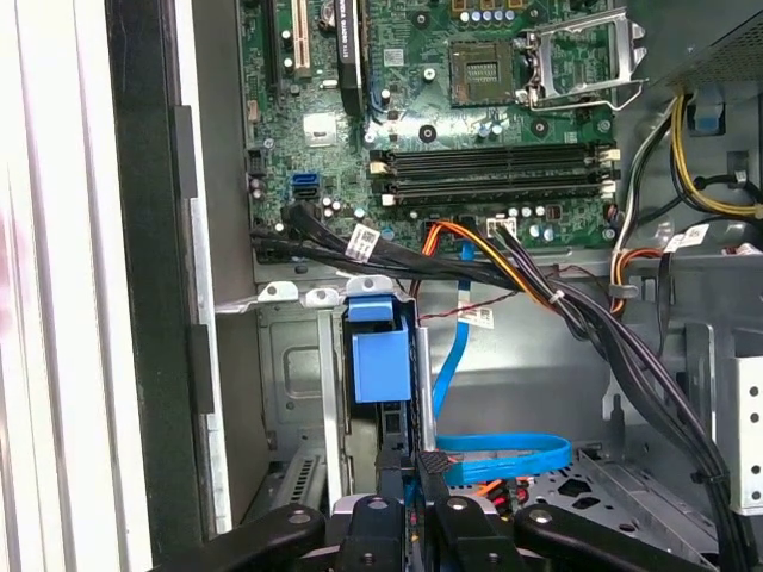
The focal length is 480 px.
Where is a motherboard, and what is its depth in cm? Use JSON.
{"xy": [390, 118], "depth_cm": 31.5}
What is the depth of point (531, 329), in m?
0.340
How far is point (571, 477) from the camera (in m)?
0.308
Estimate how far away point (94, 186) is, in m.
0.333
